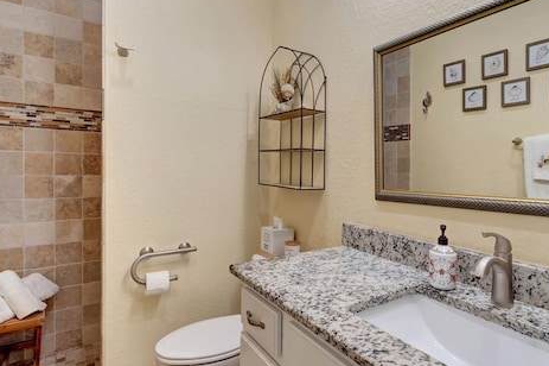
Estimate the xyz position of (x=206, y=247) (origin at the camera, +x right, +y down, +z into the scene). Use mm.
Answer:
(-362, 354, 1895)

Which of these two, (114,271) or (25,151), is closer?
(114,271)

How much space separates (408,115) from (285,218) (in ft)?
3.22

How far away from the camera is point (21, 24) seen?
209 centimetres

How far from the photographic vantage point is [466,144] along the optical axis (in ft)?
3.25

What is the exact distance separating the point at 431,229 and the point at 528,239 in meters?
0.31

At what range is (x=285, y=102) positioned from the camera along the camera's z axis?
170 cm

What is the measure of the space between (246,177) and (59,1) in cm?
163

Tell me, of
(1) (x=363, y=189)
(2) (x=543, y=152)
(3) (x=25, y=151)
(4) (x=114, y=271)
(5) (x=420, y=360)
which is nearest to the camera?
(5) (x=420, y=360)

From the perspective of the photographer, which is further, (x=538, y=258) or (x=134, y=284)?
(x=134, y=284)

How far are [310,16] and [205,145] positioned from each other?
2.94 feet

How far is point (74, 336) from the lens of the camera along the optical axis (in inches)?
92.4

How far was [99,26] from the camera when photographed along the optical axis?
2.28m

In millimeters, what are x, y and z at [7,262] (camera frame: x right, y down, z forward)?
(-1557, 457, 2165)

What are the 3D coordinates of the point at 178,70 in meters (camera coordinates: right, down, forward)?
(-0.49, -0.59, 1.75)

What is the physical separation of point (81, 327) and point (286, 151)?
5.97 feet

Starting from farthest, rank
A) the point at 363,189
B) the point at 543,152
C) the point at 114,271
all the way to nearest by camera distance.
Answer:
the point at 114,271
the point at 363,189
the point at 543,152

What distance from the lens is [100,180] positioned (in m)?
2.36

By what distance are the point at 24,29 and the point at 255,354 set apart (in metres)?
2.29

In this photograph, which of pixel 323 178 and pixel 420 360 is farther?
pixel 323 178

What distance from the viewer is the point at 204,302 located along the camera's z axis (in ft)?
6.26

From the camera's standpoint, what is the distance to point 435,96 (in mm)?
1079

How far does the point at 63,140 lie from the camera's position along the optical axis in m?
2.25
